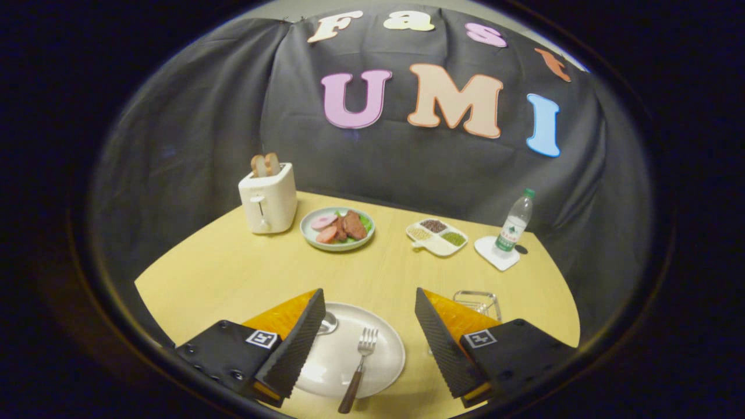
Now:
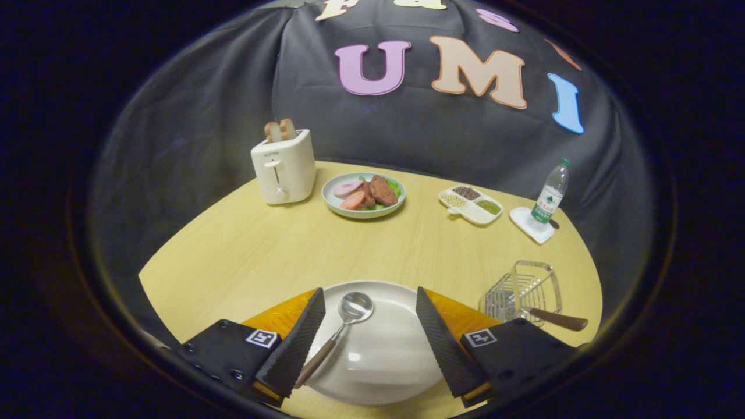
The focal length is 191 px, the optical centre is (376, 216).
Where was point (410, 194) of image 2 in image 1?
[379, 228]
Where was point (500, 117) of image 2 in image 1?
[473, 148]
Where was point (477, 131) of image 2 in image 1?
[449, 164]
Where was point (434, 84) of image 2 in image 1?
[410, 117]
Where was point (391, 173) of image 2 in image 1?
[364, 207]
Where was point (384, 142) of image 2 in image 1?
[361, 175]
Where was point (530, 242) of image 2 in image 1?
[492, 270]
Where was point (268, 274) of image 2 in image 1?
[253, 296]
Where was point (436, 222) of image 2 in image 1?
[401, 254]
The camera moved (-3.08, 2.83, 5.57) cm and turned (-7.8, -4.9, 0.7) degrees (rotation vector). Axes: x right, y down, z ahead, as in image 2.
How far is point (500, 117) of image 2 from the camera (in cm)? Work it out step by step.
Same point in image 1: (473, 148)
Lens distortion: too large to triangulate
Estimated depth ≈ 45.7 cm
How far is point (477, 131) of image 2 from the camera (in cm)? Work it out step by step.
Same point in image 1: (449, 164)
Lens distortion: too large to triangulate
Estimated depth ≈ 52.7 cm
